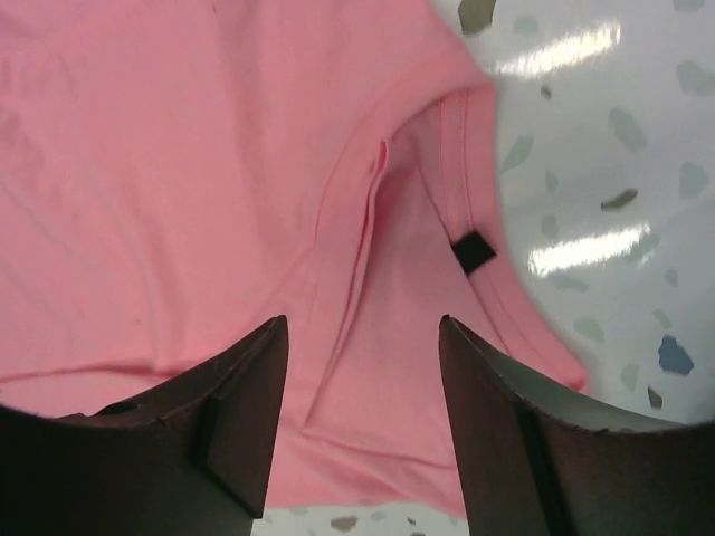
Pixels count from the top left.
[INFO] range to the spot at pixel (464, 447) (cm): 11.2
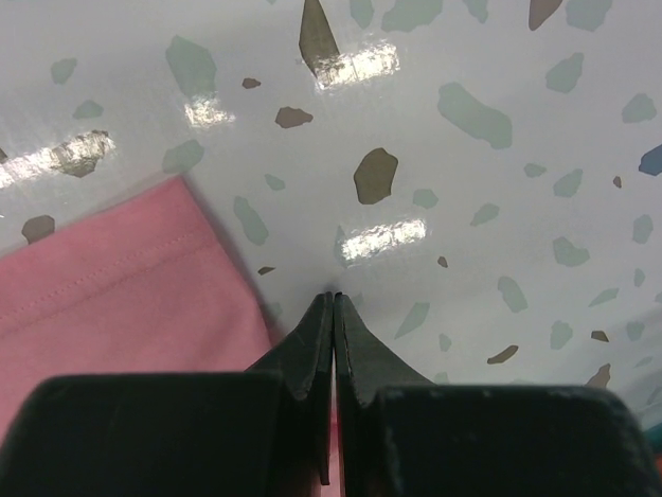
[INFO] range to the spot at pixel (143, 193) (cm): 13.1
